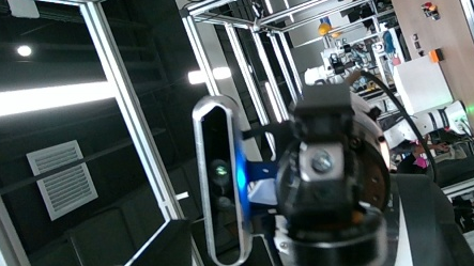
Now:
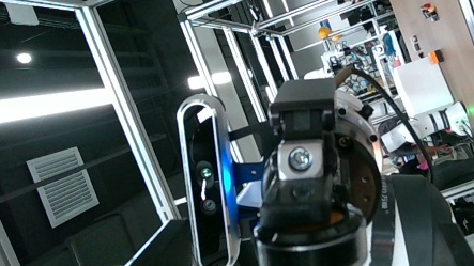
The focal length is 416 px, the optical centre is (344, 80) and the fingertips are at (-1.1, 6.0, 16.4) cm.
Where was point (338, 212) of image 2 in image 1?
[359, 211]
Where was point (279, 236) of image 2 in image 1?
[306, 233]
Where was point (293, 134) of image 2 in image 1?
[314, 137]
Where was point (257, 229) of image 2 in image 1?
[286, 226]
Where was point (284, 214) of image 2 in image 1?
[310, 212]
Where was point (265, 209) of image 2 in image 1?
[293, 208]
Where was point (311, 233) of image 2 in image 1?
[335, 231]
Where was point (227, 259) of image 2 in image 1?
[238, 253]
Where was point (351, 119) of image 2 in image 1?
[360, 120]
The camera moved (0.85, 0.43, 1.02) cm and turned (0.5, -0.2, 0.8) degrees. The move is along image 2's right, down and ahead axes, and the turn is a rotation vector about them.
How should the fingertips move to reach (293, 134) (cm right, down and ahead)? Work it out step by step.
In image 1: (314, 137)
Lens distortion: small
Without the rotation = (314, 137) rotated by (-0.5, 0.2, -0.8) degrees = (316, 141)
Disparity in x = 316 - 293 = 23 px
Pixels from centre = 316 - 344 = -28 px
Depth = (focal length × move right - pixels from centre × move ahead) / disparity = (416 × 0.85 - (-28) × 1.02) / 23 = (353.6 - (-28.56)) / 23 = 382.16 / 23 = 16.6 cm
Right of the camera = (x - centre x) × depth / focal length = (293 - 344) × 16.6 / 416 = -2.0 cm
Down from the camera = (y - centre y) × depth / focal length = (134 - 80) × 16.6 / 416 = 2.2 cm
Offset = (right, down, depth) - fingertips = (-2.0, 2.2, 16.6) - (-1.1, 6.0, 16.4) = (-0.9, -3.8, 0.2) cm
Between the fingers? no
